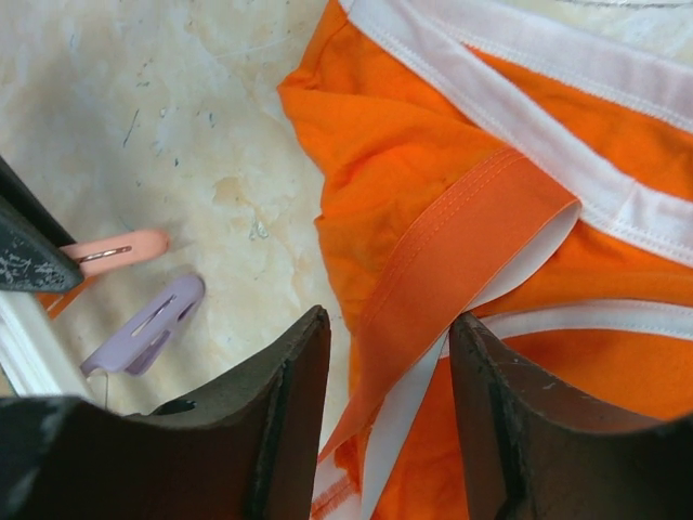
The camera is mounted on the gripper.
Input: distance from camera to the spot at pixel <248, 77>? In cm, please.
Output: 21.0 centimeters
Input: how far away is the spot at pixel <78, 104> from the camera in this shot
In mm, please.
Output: 285 millimeters
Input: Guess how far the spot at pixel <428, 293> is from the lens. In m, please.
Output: 0.147 meters
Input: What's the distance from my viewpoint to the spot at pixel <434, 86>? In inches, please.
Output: 6.2 inches
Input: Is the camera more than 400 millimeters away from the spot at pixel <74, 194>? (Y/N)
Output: N
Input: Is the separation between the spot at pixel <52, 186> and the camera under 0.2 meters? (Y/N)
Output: N
